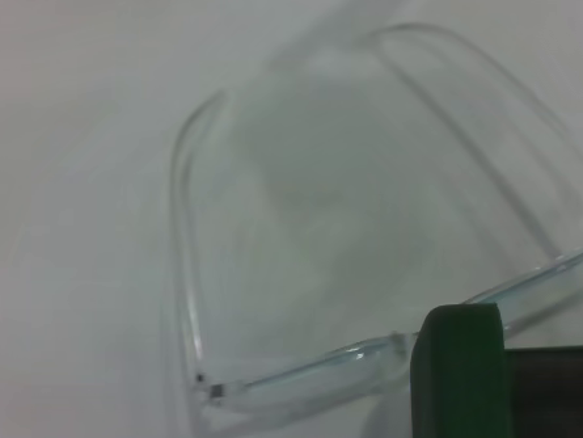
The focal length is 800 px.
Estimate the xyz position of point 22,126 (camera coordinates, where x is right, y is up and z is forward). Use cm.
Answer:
(-12.5, 4.3, 37.2)

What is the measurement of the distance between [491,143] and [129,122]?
0.517 ft

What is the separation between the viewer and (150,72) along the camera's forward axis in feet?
1.20

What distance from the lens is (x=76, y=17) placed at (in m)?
0.39

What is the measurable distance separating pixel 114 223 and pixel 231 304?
67mm

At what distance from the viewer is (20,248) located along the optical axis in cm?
34.6

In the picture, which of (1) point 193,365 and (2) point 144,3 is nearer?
(1) point 193,365

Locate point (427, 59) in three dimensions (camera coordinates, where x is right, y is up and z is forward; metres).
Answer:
(0.056, 0.065, 0.331)

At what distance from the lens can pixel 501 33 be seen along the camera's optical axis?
32.8 centimetres

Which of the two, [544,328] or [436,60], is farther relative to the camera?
[436,60]

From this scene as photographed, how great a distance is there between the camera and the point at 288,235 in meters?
0.32

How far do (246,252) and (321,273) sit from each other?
0.107ft

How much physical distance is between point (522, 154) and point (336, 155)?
7.1 centimetres

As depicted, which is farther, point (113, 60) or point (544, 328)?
point (113, 60)

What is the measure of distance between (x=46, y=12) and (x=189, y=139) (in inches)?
4.48

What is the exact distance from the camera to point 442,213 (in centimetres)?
30.4

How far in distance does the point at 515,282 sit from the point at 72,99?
0.705ft

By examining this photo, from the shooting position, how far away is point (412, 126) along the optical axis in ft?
1.05

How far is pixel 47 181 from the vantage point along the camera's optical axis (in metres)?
0.36

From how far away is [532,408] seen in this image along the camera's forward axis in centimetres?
26.1

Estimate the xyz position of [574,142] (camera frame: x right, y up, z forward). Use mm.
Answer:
(105, 28, 302)
